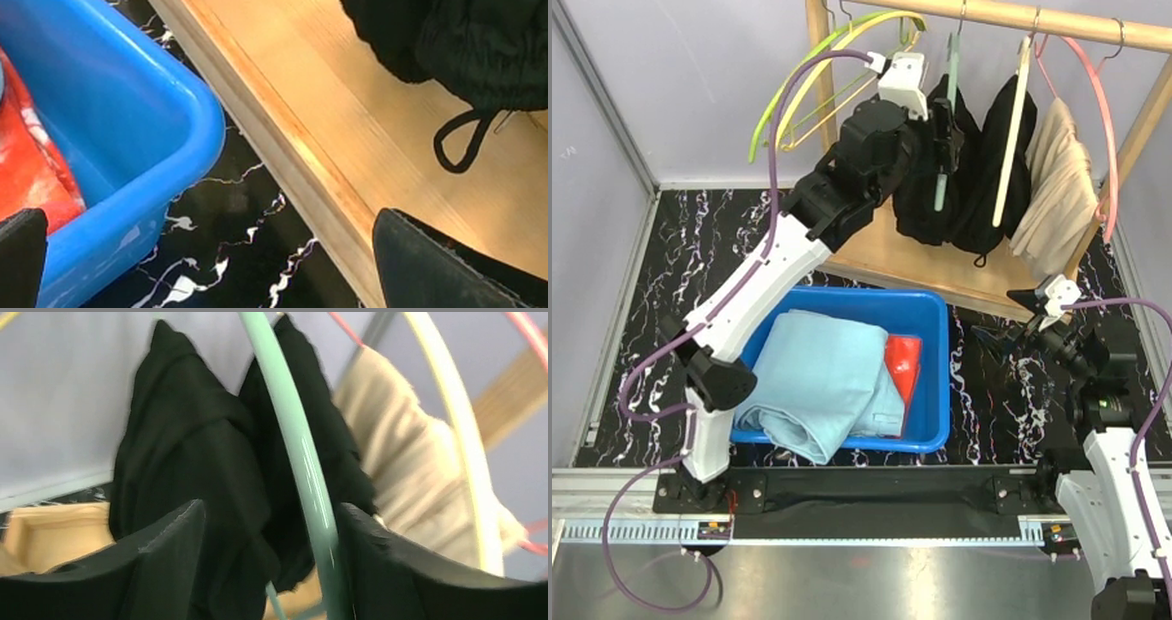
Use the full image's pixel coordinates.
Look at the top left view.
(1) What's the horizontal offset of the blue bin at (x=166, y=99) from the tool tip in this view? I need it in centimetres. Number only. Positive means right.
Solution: -2.4
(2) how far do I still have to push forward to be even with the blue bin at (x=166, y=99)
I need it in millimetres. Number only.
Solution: 138
